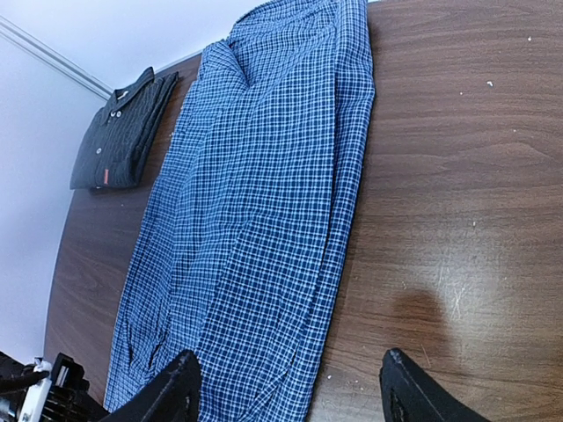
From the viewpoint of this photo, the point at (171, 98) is 46.2 cm away.
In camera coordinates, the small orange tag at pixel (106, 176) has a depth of 43.6 cm.
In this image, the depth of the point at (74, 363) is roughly 18.6 cm.
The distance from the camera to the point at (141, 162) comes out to 42.5 cm.
